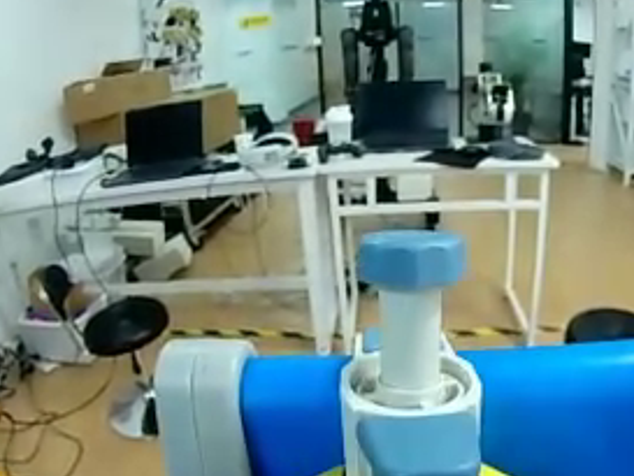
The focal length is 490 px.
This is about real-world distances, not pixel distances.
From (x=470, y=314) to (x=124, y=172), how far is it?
5.153ft

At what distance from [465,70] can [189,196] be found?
445.4cm

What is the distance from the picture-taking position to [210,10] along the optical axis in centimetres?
490.0

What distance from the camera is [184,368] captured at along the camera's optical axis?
0.348 ft

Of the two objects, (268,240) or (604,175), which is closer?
(268,240)

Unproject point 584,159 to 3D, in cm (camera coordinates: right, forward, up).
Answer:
(271.8, 453.6, 87.9)

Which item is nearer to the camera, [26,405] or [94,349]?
[94,349]

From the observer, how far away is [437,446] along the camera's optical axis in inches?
2.85

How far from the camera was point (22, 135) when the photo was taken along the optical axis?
2.40 metres

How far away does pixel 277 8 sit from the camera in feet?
17.36

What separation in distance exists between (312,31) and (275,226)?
2.97 metres

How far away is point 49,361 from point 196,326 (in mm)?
751

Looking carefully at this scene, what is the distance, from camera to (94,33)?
3.00 m

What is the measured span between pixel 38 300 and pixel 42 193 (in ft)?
1.62

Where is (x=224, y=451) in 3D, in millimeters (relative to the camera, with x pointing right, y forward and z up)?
(-22, 102, -47)

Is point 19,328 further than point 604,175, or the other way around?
point 604,175

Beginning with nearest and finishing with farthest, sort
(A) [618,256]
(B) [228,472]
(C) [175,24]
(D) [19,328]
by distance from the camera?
(B) [228,472], (D) [19,328], (A) [618,256], (C) [175,24]

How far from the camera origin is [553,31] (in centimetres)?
479.4

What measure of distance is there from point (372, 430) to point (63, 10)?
3409 mm

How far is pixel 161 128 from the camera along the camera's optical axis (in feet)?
6.13

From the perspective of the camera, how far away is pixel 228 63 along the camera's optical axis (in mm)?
5544

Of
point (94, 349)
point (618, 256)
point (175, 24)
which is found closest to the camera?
point (94, 349)

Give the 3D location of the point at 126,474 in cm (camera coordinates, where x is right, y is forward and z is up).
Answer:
(-65.3, 139.4, -73.9)
